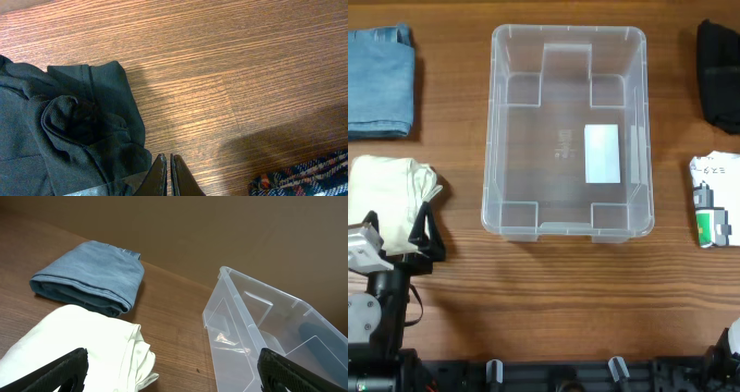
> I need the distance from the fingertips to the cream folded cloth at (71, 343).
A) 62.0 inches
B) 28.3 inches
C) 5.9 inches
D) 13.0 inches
C)
